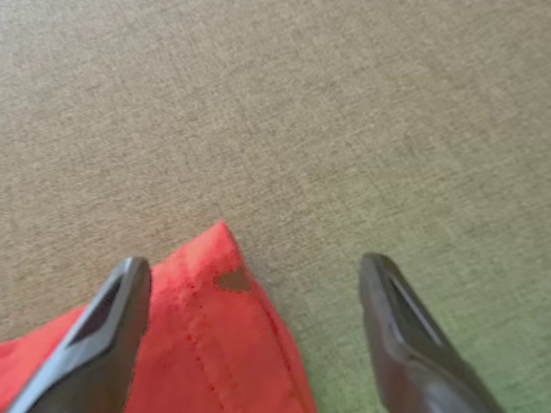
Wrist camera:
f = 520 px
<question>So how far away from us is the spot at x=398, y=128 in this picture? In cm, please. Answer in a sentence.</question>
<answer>The spot at x=398, y=128 has a depth from the camera of 14.6 cm.</answer>
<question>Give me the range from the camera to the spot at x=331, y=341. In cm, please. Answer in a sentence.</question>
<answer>The camera is separated from the spot at x=331, y=341 by 12.2 cm.</answer>
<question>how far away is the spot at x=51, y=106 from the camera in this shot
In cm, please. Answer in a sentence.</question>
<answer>The spot at x=51, y=106 appears at a camera distance of 17.0 cm.</answer>
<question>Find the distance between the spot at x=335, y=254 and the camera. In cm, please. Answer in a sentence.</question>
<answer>The camera is separated from the spot at x=335, y=254 by 13.1 cm.</answer>
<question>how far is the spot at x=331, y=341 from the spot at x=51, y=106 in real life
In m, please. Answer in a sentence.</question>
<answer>Measured point to point, the spot at x=51, y=106 and the spot at x=331, y=341 are 0.119 m apart.</answer>
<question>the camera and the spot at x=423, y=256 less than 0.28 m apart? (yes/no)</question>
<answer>yes</answer>
